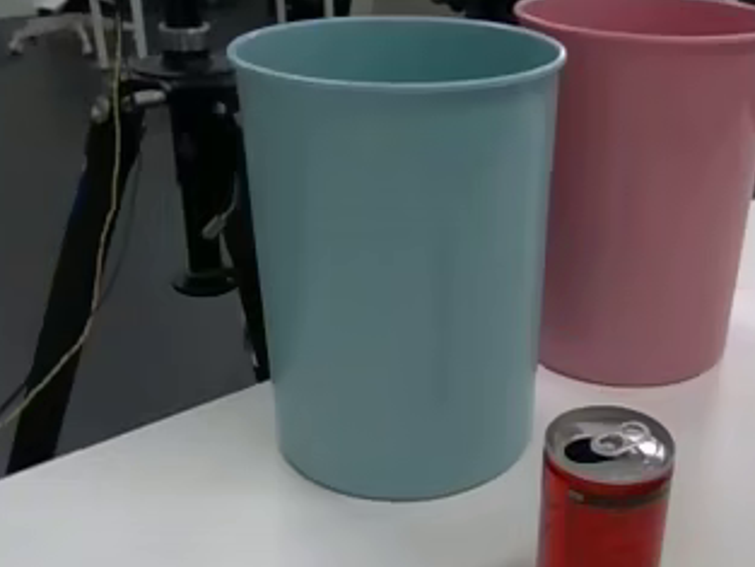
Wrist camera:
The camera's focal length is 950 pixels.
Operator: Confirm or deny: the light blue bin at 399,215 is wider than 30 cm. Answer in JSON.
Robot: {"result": false}
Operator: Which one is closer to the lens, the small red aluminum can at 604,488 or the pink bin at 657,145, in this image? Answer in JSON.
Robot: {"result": "small red aluminum can"}
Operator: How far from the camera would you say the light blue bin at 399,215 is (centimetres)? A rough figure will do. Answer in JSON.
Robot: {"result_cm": 42}
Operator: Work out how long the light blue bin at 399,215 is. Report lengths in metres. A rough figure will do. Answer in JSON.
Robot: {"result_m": 0.27}
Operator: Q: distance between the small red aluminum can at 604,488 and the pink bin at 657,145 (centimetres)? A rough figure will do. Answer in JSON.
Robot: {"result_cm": 25}
